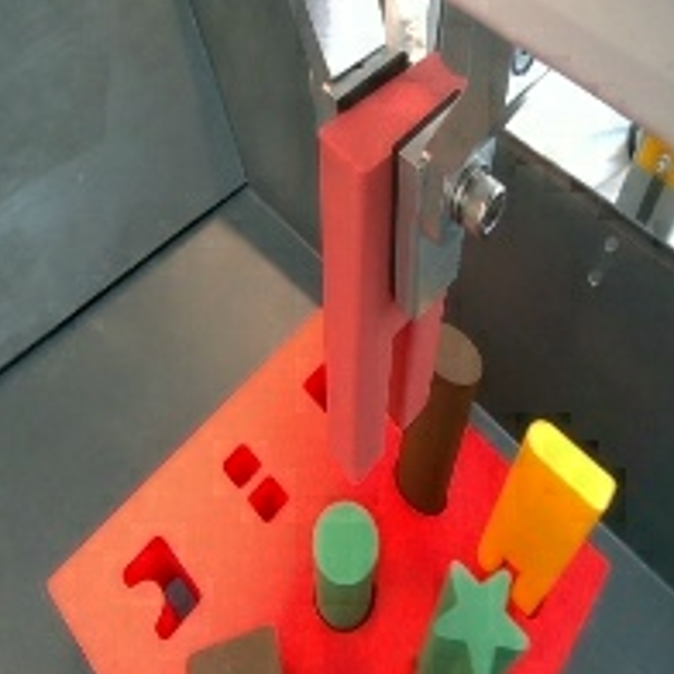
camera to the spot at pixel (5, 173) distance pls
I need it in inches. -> The camera is 17.0in from the spot at pixel (5, 173).
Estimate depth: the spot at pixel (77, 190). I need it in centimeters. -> It's roughly 45.6cm from the lens.
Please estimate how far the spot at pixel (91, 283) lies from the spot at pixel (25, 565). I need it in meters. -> Straight line: 0.177m.
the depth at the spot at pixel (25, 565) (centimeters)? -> The depth is 35.6cm.
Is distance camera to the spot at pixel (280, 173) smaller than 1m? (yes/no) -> Yes.
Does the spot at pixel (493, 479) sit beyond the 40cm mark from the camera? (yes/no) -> No.
